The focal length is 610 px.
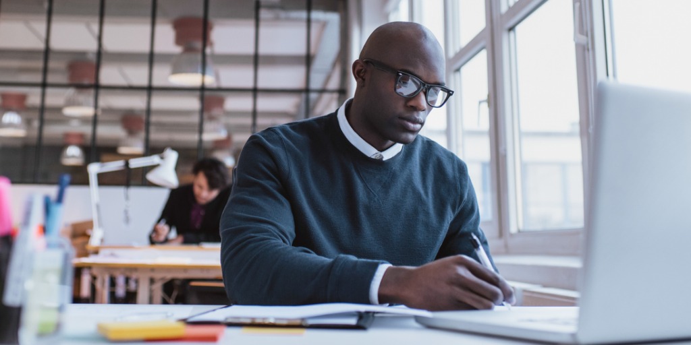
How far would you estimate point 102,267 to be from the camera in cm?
352

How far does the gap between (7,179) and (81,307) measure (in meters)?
0.43

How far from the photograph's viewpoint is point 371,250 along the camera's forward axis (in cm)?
137

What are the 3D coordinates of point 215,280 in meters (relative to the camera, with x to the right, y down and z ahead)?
(-0.75, 0.62, 3.49)

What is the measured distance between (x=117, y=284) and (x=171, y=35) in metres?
3.32

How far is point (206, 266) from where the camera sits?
11.1ft

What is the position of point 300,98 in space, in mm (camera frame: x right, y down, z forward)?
(-544, -904, 7363)

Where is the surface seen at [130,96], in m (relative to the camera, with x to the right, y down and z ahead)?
(-2.55, -0.91, 7.20)

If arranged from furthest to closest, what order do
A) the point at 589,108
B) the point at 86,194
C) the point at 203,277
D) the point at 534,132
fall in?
1. the point at 86,194
2. the point at 203,277
3. the point at 534,132
4. the point at 589,108

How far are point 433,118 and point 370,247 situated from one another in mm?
3488

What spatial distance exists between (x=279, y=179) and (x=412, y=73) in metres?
0.39

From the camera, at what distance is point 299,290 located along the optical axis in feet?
3.14

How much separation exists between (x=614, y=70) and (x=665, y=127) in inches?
67.2

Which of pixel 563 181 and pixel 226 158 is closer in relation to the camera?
pixel 563 181

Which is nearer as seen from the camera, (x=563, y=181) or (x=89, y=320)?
(x=89, y=320)

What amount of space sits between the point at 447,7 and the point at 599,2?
203 cm

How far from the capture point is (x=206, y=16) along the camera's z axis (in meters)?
7.33

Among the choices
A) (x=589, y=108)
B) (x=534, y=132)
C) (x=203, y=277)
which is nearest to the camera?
(x=589, y=108)

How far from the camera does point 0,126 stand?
701 cm

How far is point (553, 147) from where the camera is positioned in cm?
272

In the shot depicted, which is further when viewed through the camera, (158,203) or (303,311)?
(158,203)

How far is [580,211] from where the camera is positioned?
236 centimetres

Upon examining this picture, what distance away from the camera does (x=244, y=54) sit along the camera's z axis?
24.1 ft
